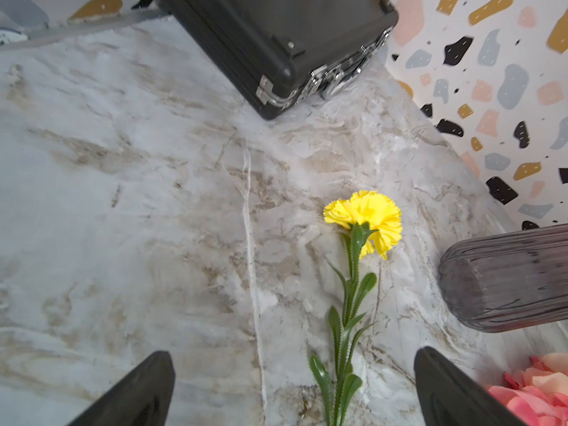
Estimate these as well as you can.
estimated depth of the spot at (x=535, y=266) (centimeters): 22.8
depth at the spot at (x=323, y=417) (centimeters): 19.1
3D distance between the spot at (x=136, y=323) and the spot at (x=365, y=409) (centimeters): 19.2
line length the spot at (x=121, y=147) to the spot at (x=24, y=165) (centimeters): 5.6
the spot at (x=365, y=409) vs the spot at (x=24, y=165) closest: spot at (x=24, y=165)
depth reading for the spot at (x=121, y=147) (centimeters): 20.3
the spot at (x=184, y=276) distance from viewpoint (centimeters): 18.7
